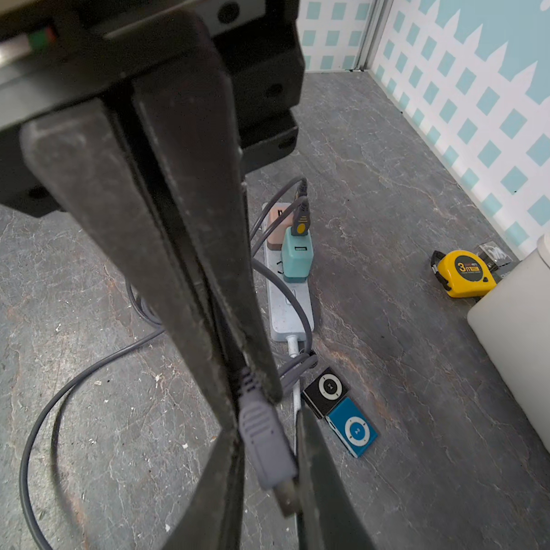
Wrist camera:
Which half of the photo could you skip when looking for the yellow tape measure, right or left?
Left

In image pixel coordinates, with x growing rightward, does the yellow tape measure have a larger x value than the teal charger?
Yes

